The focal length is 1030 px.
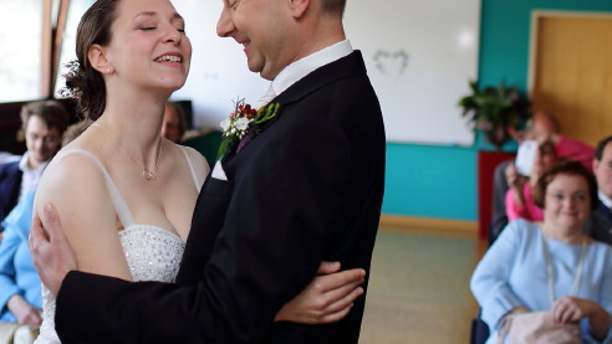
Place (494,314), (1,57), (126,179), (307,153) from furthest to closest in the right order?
(1,57) > (494,314) > (126,179) > (307,153)

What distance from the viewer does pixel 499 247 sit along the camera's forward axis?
408cm

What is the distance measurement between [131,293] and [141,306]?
0.10ft

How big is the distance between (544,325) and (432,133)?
7281 millimetres

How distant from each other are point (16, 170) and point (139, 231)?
376 centimetres

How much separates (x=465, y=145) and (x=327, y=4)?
9.50 metres

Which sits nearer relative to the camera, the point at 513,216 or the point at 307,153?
the point at 307,153

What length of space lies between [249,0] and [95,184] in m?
0.48

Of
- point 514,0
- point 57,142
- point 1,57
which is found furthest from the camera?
point 514,0

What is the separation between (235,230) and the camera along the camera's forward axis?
143 centimetres

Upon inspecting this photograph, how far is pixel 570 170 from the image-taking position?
4.13 meters

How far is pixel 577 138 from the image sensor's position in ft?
36.2

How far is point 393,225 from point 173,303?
9.67 m

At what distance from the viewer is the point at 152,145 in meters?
2.01

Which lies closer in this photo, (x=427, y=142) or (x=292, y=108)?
(x=292, y=108)

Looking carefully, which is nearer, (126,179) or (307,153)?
(307,153)

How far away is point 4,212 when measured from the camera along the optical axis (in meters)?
5.35

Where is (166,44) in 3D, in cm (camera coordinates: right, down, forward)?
(-27, -24, 195)

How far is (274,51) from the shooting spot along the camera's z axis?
159 centimetres

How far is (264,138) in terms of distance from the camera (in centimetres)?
149

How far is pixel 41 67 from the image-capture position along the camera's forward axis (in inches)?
387

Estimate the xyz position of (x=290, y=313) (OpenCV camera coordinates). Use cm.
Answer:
(-2, 21, 151)

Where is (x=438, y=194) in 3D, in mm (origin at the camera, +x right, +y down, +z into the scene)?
(1397, 236, 11046)
